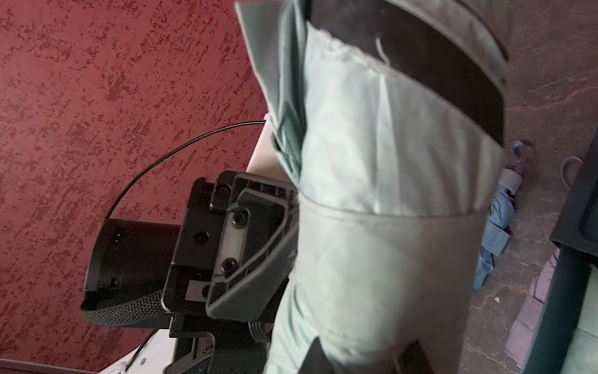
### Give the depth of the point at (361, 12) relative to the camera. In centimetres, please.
7.1 cm

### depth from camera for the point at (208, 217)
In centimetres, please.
20.0 cm

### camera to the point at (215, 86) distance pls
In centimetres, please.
61.0 cm

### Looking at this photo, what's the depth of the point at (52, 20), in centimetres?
51.6 cm

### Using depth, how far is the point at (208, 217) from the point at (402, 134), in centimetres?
14.8 cm

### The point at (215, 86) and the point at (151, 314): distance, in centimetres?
42.3 cm

